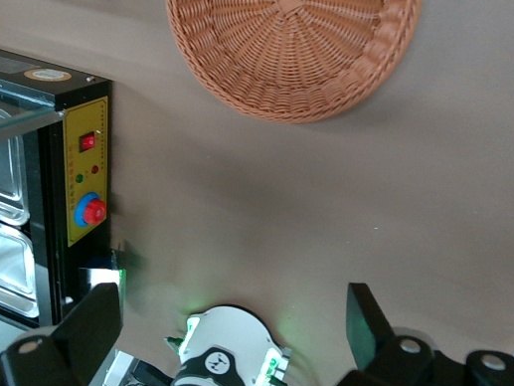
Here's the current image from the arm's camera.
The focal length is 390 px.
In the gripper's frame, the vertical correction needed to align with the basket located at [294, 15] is 18.3 centimeters up.
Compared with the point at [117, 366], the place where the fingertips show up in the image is higher.
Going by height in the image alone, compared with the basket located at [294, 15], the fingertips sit lower.
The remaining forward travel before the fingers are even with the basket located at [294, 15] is 35.2 centimeters.
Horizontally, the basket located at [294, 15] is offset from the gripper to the right.
